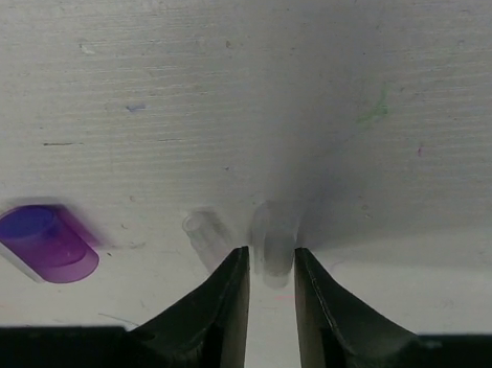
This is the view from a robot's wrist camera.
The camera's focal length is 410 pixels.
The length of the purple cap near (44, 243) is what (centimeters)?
3.7
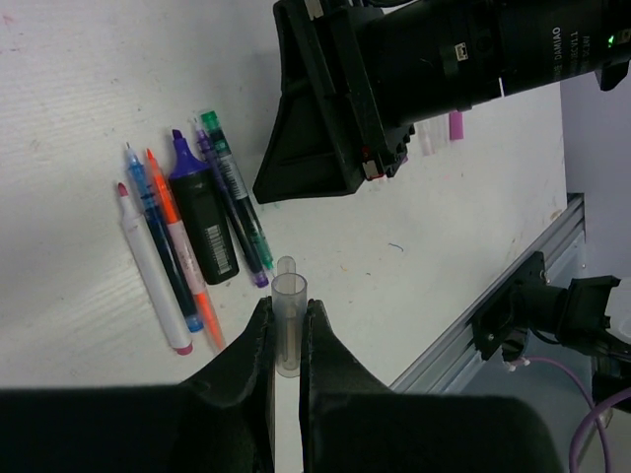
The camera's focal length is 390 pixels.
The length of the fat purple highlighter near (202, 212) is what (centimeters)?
9.7
